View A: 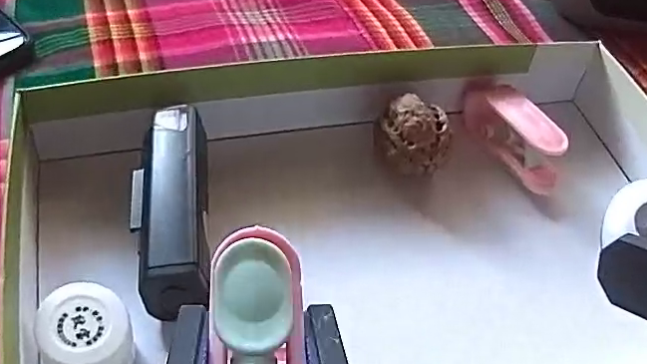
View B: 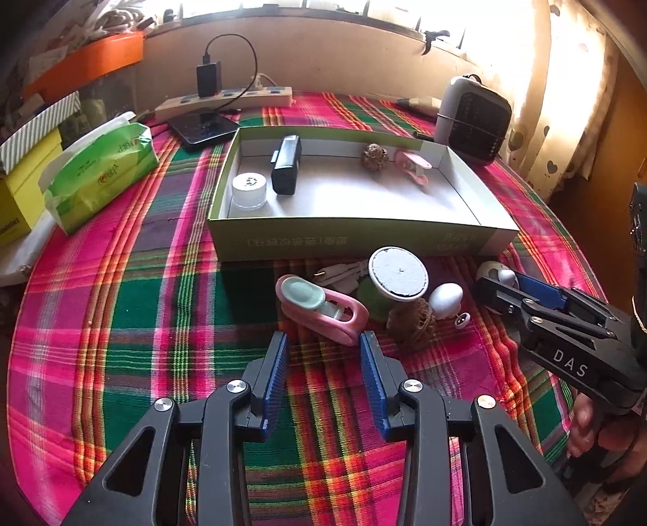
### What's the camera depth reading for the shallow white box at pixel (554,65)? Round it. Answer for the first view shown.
0.24 m

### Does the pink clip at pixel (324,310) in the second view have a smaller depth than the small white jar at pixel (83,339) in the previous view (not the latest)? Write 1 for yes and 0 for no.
1

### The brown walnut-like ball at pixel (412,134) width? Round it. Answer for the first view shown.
0.03 m

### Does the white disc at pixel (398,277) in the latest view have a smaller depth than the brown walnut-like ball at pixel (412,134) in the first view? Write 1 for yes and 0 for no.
1

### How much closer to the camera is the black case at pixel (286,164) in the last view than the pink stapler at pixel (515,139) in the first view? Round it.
0.04 m

